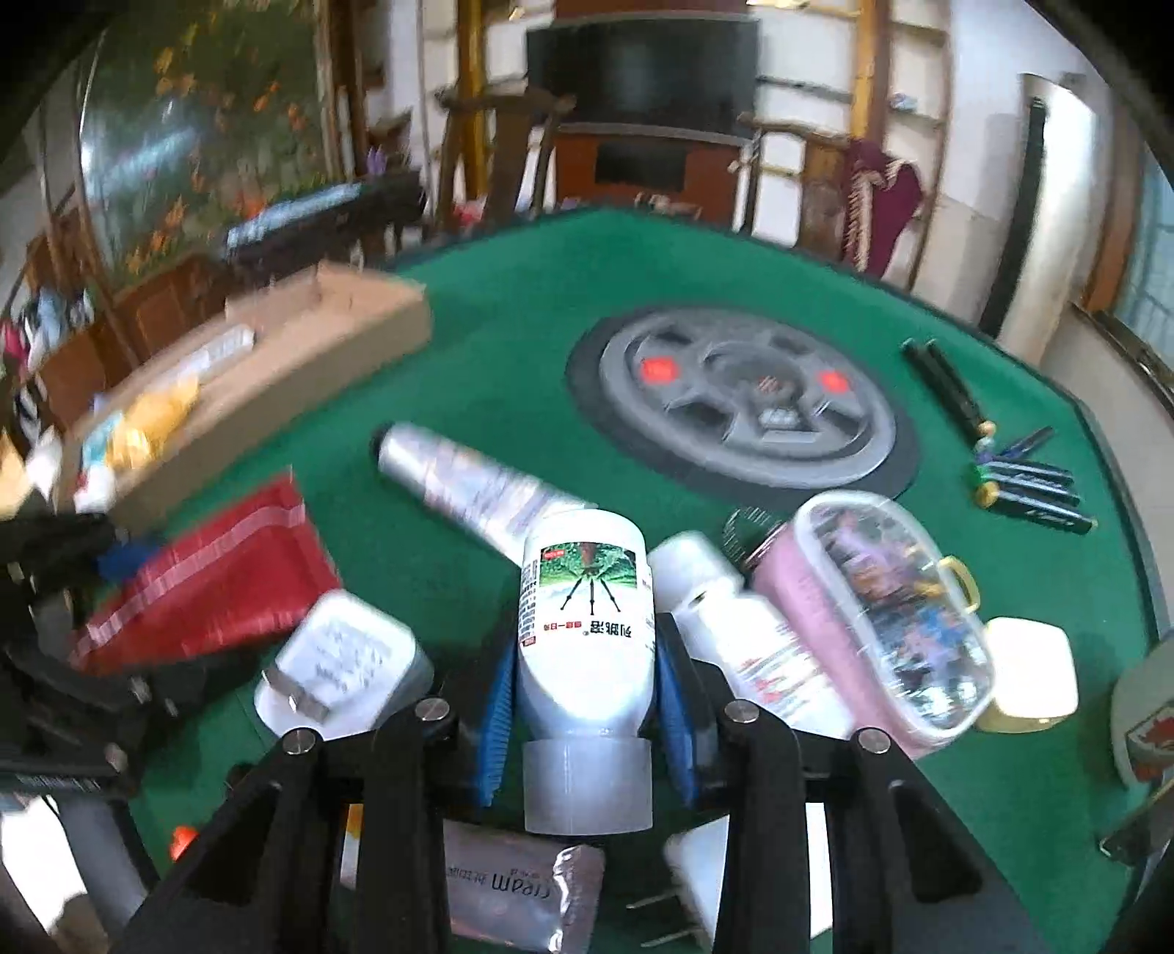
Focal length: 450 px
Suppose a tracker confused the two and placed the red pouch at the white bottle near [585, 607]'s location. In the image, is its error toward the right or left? Right
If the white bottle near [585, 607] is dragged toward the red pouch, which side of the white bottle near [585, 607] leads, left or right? Left
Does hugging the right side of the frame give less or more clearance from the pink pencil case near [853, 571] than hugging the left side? Less
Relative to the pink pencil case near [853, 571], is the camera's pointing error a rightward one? No
